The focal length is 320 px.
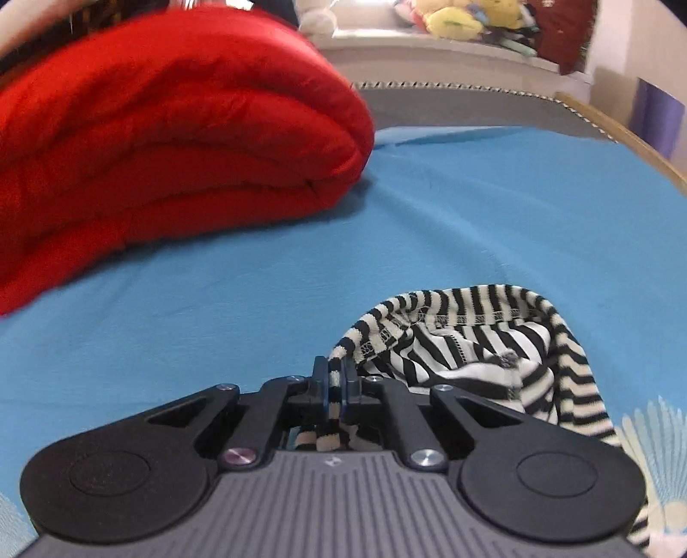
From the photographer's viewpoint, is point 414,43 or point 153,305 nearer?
point 153,305

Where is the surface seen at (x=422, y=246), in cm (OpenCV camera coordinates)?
(8.1, -4.5, 32.4)

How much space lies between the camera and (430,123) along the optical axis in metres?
0.54

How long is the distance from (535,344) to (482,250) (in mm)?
165

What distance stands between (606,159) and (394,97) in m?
0.53

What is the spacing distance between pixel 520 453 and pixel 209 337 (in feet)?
0.84

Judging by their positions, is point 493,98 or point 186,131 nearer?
point 186,131

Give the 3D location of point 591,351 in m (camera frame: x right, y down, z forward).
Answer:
(0.229, 0.057, 0.229)

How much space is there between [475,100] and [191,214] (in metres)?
0.73

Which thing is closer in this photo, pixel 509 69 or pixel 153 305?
pixel 153 305

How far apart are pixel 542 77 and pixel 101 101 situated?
1.11m

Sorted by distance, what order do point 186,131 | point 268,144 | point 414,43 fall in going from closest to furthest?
1. point 186,131
2. point 268,144
3. point 414,43

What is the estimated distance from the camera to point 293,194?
0.33 meters

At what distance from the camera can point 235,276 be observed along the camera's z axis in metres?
0.30

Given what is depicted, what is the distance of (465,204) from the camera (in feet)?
1.22

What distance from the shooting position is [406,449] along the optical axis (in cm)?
6.4

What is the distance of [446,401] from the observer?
0.09m

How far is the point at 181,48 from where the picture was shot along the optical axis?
19.1 centimetres

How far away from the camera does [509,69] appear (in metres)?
0.68

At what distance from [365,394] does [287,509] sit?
6.6 cm

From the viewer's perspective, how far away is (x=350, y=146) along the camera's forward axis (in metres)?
0.31

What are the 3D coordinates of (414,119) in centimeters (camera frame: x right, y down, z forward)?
(13.5, -32.6, 54.7)

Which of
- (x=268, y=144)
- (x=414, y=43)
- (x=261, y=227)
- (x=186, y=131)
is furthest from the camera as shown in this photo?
(x=414, y=43)
